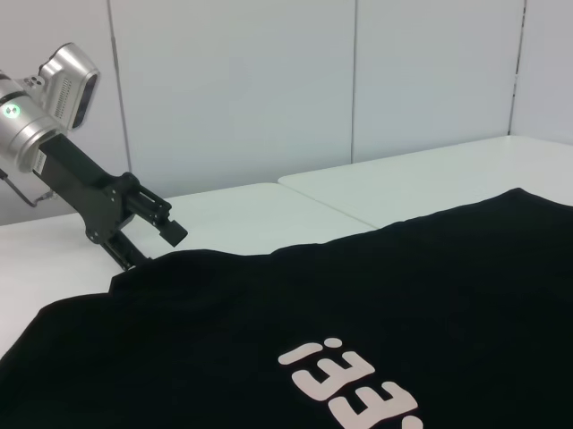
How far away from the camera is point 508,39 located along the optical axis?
111.0 centimetres

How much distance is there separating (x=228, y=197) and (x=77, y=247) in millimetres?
244

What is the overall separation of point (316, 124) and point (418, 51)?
0.803 feet

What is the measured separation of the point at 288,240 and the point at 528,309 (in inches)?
11.02

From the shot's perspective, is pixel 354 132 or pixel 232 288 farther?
pixel 354 132

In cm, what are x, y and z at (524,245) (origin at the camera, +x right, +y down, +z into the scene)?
(25.8, 3.3, 60.8)

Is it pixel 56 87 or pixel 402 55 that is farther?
pixel 402 55

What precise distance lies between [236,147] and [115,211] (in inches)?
16.14

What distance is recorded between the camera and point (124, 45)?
783 millimetres

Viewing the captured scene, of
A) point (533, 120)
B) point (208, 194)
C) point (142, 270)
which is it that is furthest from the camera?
point (533, 120)

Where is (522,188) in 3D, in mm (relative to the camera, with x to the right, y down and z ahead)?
(346, -42, 823)

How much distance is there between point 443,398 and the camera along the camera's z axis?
0.361m

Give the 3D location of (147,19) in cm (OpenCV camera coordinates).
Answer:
(-20.8, -28.3, 78.5)

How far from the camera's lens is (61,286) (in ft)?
1.830

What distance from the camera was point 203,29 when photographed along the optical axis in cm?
82.6

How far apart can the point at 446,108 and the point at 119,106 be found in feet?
2.093

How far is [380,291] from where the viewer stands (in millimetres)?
507

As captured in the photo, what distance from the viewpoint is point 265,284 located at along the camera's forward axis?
519mm

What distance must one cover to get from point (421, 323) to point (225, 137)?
0.547m

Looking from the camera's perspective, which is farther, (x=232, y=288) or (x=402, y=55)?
(x=402, y=55)

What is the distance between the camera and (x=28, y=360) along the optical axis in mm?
406

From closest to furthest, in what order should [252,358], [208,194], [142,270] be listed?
1. [252,358]
2. [142,270]
3. [208,194]

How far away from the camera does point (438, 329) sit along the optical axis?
0.444 m
